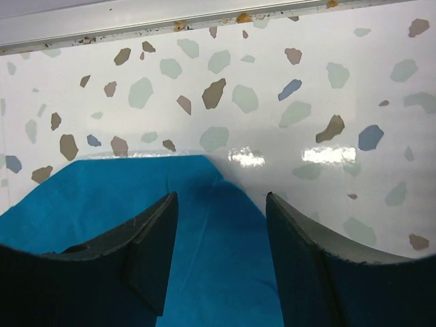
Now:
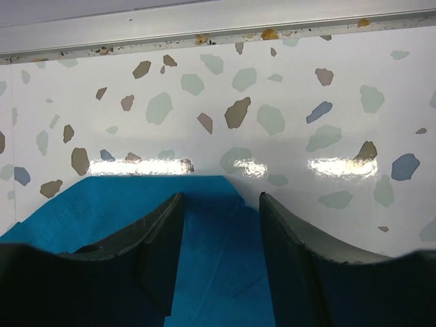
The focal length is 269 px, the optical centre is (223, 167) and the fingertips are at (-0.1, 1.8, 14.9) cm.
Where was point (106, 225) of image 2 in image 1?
[95, 203]
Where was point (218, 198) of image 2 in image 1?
[198, 175]
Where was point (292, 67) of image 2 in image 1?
[263, 48]
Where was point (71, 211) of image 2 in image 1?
[61, 193]
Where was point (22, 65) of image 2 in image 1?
[7, 56]
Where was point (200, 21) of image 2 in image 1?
[177, 8]
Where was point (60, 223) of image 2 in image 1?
[51, 204]
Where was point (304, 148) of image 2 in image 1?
[277, 124]
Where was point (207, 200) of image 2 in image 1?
[188, 177]
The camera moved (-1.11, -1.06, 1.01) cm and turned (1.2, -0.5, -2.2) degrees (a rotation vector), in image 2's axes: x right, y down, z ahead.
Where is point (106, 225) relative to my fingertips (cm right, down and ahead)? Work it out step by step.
Same point in image 1: (95, 203)
Lens distortion: small
With the camera's turn undone = (95, 203) rotated by (-1.2, 0.5, 2.2) degrees = (96, 204)
Disparity in y = 204 - 225 = -21 px
Pixels from centre = 204 - 167 = 37 px
Depth = (focal length * move down - pixels from centre * move ahead) / disparity = (269 * (-1.06) - 37 * 1.01) / (-21) = (-285.14 - 37.37) / (-21) = -322.51 / (-21) = 15.4 cm
Right of the camera = (x - centre x) * depth / focal length = (106 - 223) * 15.4 / 269 = -6.7 cm
Down from the camera = (y - centre y) * depth / focal length = (225 - 167) * 15.4 / 269 = 3.3 cm
Offset = (right, down, depth) - fingertips = (-6.7, 3.3, 15.4) - (-0.1, 1.8, 14.9) = (-6.6, 1.5, 0.5) cm
Between the fingers? no
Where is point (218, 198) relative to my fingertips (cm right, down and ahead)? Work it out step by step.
Same point in image 1: (198, 175)
Lens distortion: small
With the camera's turn undone = (198, 175) rotated by (-1.2, 0.5, 2.2) degrees = (200, 180)
Disparity in x = 200 - 218 = -18 px
Pixels from centre = 200 - 223 = -23 px
Depth = (focal length * move right - pixels from centre * move ahead) / disparity = (269 * (-1.11) - (-23) * 1.01) / (-18) = (-298.59 - (-23.23)) / (-18) = -275.36 / (-18) = 15.3 cm
Right of the camera = (x - centre x) * depth / focal length = (218 - 223) * 15.3 / 269 = -0.3 cm
Down from the camera = (y - centre y) * depth / focal length = (198 - 167) * 15.3 / 269 = 1.8 cm
Offset = (right, down, depth) - fingertips = (-0.3, 1.8, 15.3) - (-0.1, 1.8, 14.9) = (-0.2, 0.0, 0.4) cm
Between the fingers? yes
